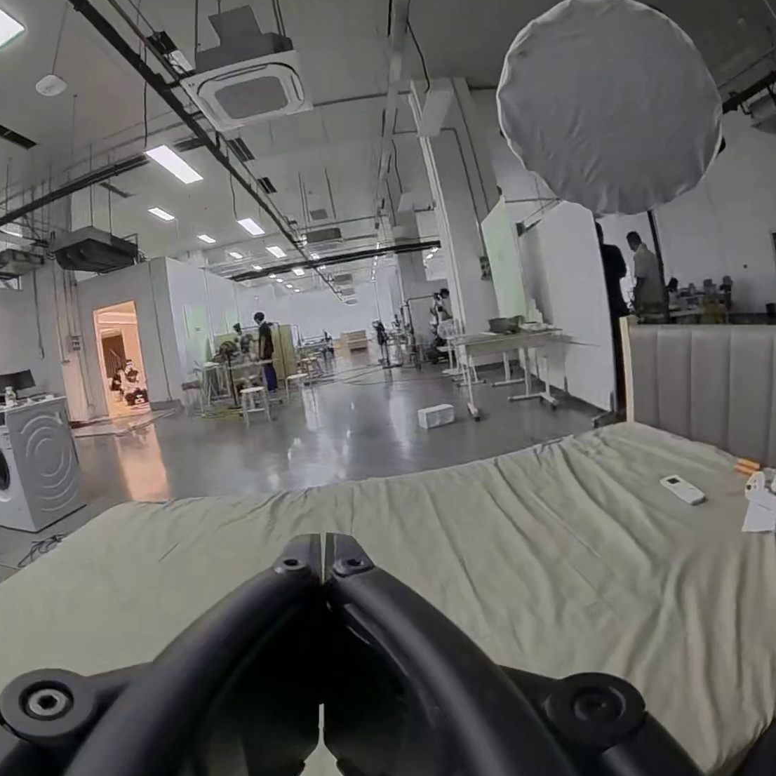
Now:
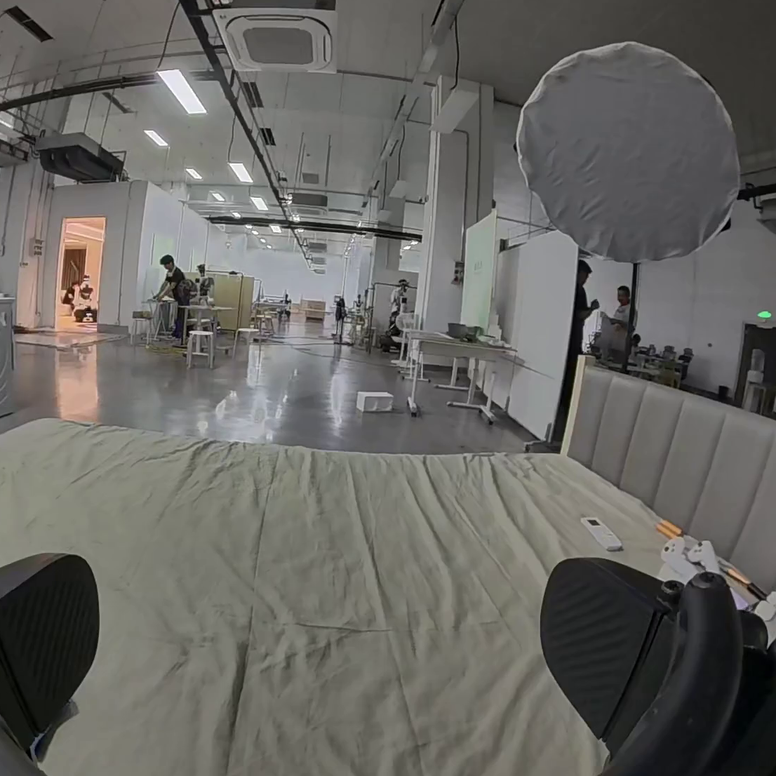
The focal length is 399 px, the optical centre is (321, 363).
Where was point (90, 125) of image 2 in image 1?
[96, 216]
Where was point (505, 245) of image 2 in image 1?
[522, 227]
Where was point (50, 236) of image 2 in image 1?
[85, 329]
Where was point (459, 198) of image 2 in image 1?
[465, 195]
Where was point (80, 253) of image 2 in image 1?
[117, 340]
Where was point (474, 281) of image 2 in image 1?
[502, 271]
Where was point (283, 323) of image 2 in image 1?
[328, 360]
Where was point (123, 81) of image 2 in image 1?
[115, 168]
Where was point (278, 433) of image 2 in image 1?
[350, 470]
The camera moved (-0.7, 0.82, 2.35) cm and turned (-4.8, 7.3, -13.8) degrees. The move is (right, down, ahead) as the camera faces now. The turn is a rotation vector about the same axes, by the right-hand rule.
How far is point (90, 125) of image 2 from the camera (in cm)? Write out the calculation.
Match in image 1: (96, 216)
Lens distortion: too large to triangulate
Estimated depth ≈ 604.4 cm
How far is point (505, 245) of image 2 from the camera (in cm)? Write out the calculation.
Match in image 1: (522, 227)
Lens distortion: too large to triangulate
Estimated depth ≈ 434.3 cm
